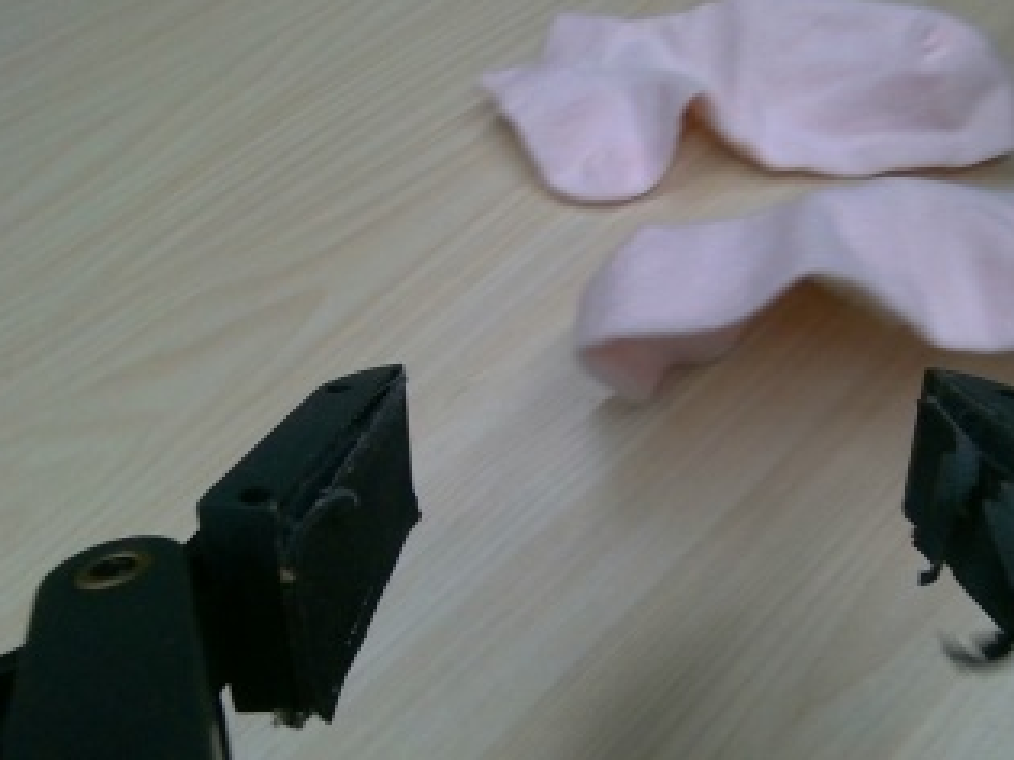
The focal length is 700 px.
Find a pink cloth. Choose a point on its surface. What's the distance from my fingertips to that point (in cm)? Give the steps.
Where the fingertips would meet: pixel (658, 420), depth ~ 11.4 cm
Pink cloth: pixel (857, 88), depth ~ 22.9 cm
Ahead = object depth - fingertip depth = 22.9 - 11.4 = 11.5 cm
Right of the fingertips ~ 7.6 cm
Down from the fingertips ~ -10.1 cm
Straight-line distance = sqrt(ahead**2 + right**2 + down**2) = sqrt(11.5**2 + 7.6**2 + (-10.1)**2) = 17.1 cm
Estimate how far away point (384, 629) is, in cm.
15.9
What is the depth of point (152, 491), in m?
0.181
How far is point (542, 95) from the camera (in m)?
0.235
